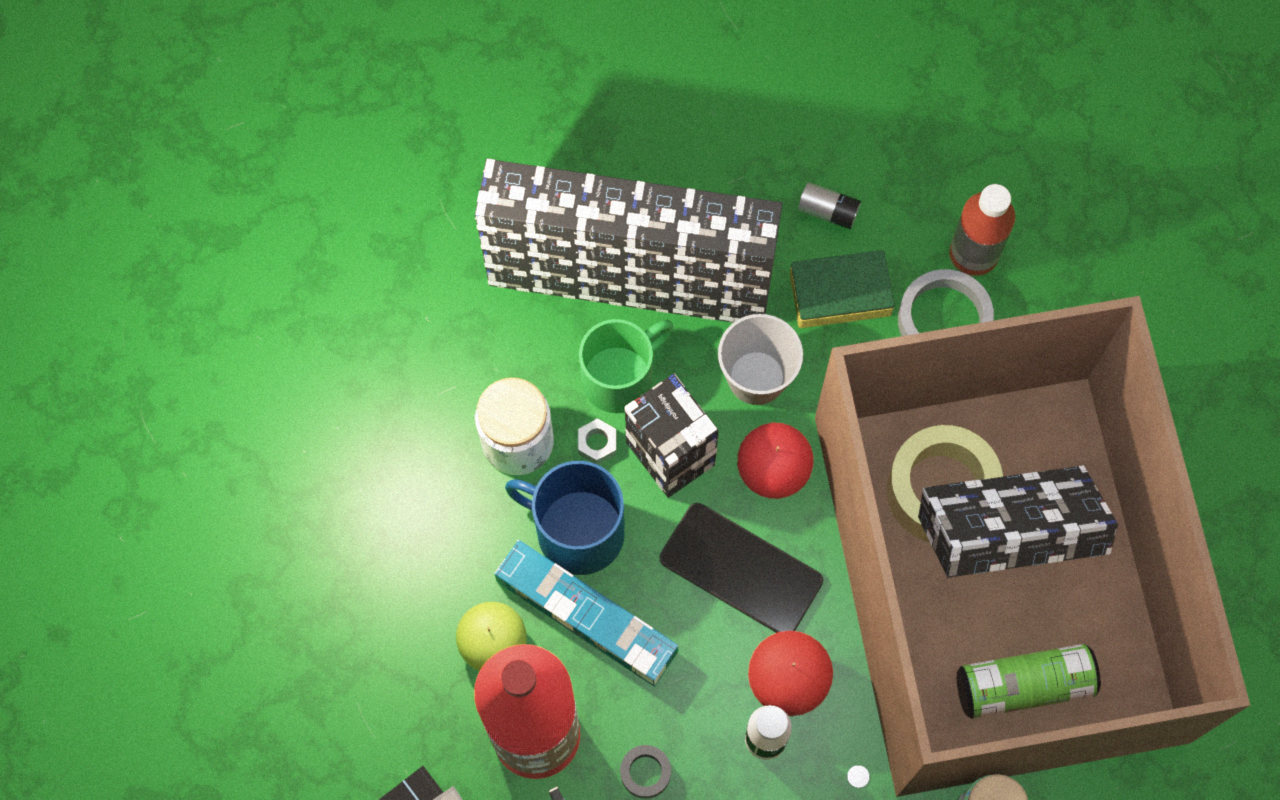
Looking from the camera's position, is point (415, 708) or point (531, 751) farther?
point (415, 708)

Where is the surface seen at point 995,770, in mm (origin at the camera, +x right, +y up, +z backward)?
(341, -356, -2015)

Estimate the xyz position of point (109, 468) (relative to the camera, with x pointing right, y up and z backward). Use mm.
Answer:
(-553, -71, -2188)

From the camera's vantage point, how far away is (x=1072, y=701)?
2.106 m

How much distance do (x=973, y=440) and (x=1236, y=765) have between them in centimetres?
41.3

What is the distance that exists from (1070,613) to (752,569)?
0.326 metres

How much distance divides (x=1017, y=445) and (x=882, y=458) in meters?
0.142

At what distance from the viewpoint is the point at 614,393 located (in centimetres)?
214.2

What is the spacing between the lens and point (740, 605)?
2.132m

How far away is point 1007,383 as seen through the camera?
7.140ft

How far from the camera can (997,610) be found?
2.135 meters

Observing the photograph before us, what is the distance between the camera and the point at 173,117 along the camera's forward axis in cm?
231.4

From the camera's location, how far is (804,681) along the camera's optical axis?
2041mm

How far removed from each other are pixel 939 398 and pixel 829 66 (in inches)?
16.12

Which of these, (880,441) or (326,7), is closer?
(880,441)

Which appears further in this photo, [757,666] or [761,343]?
[761,343]

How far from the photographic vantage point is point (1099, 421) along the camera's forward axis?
219.4 centimetres

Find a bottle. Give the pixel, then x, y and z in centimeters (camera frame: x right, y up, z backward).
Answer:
(528, 710), at (-9.7, -27.1, -183.5)

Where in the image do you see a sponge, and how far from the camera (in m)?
(841, 289), 2.215 m
